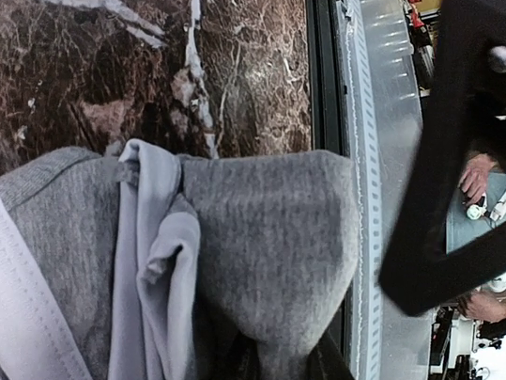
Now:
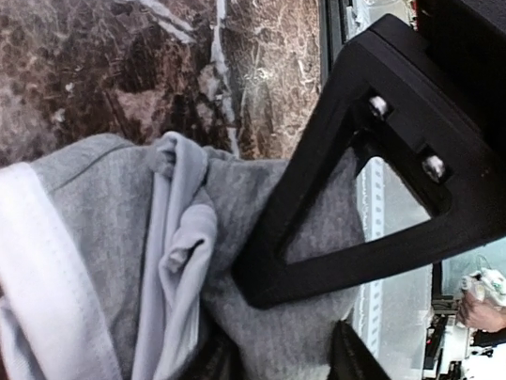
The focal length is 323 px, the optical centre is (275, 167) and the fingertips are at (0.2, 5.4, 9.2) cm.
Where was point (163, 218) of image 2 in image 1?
[133, 229]
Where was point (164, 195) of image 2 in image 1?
[131, 205]
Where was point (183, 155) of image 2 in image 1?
[148, 162]
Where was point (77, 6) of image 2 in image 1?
[38, 17]
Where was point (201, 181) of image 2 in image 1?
[176, 188]
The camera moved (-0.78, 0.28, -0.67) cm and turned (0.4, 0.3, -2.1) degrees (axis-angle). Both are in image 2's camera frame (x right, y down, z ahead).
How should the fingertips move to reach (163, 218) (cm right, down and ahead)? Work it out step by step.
In image 1: (133, 229)
Lens distortion: too large to triangulate
Estimated depth ~ 7.8 cm
Right of the camera = (x - centre x) * depth / focal length = (163 - 275) * 7.8 / 323 = -2.7 cm
Down from the camera = (y - centre y) * depth / focal length = (218 - 167) * 7.8 / 323 = 1.2 cm
From the fingertips = (right, down, depth) - fingertips = (-2.7, 1.2, 7.8) - (0.2, 5.4, 9.2) = (-2.9, -4.2, -1.4) cm
If I closed now, would that point be between the fingertips? no
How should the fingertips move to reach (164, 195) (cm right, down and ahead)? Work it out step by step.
In image 1: (131, 205)
Lens distortion: too large to triangulate
Estimated depth ~ 8.0 cm
Right of the camera = (x - centre x) * depth / focal length = (164 - 275) * 8.0 / 323 = -2.7 cm
Down from the camera = (y - centre y) * depth / focal length = (195 - 167) * 8.0 / 323 = 0.7 cm
From the fingertips = (right, down, depth) - fingertips = (-2.7, 0.7, 8.0) - (0.2, 5.4, 9.2) = (-2.9, -4.7, -1.2) cm
If I closed now, would that point be between the fingertips? no
